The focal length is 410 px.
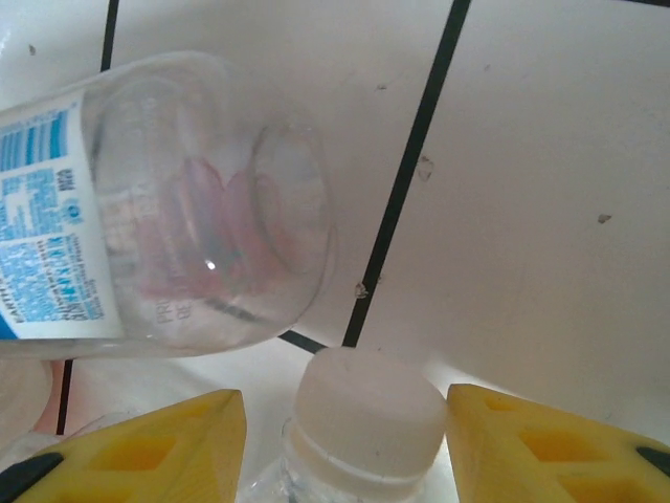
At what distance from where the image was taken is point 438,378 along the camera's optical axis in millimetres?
107

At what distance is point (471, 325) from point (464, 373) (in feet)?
0.043

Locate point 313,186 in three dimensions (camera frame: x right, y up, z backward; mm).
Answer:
(-5, 17, -103)

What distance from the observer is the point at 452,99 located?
0.095 metres

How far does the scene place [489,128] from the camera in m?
0.093

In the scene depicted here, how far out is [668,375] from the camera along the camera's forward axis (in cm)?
8.9

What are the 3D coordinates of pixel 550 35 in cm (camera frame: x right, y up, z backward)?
(4.5, 4.6, -8.6)

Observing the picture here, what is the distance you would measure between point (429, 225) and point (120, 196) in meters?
0.068

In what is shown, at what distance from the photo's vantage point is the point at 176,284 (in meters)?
0.067

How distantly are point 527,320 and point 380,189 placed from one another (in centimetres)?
4.7

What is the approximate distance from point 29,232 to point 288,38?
0.075 m

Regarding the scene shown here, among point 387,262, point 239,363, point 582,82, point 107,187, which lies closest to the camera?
point 107,187

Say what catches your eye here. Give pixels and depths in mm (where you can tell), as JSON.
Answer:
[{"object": "blue-label bottle", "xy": [158, 232], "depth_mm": 64}, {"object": "white cap", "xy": [366, 414]}]

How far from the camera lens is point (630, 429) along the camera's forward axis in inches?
3.67

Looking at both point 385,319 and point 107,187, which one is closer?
point 107,187

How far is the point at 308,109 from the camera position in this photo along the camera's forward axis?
0.352 feet

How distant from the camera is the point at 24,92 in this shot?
0.141 m

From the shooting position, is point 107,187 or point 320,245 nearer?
point 107,187
